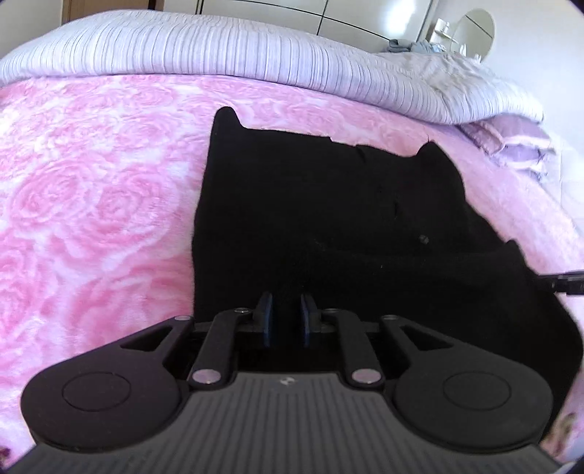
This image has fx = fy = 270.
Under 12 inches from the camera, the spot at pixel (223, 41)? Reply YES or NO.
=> NO
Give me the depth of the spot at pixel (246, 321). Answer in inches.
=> 3.9 inches
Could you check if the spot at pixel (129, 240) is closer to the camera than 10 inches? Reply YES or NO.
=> YES
